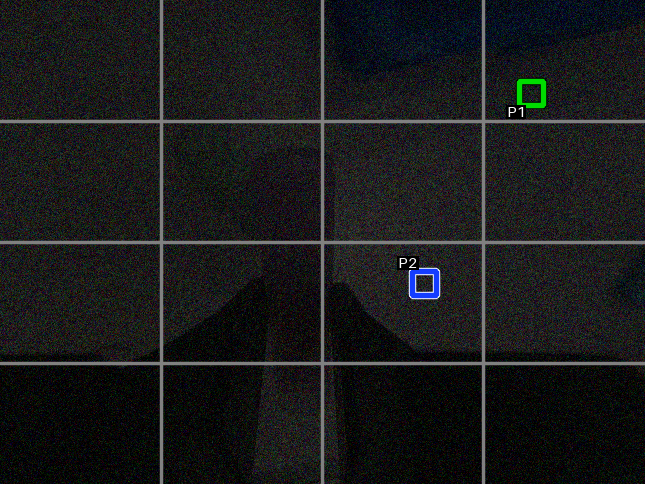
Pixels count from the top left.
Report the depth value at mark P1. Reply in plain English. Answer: Its depth is about 24.2 cm.
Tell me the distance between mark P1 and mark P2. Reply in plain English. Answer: They're about 13.5 cm apart.
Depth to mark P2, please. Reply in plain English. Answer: It's 26.5 cm away.
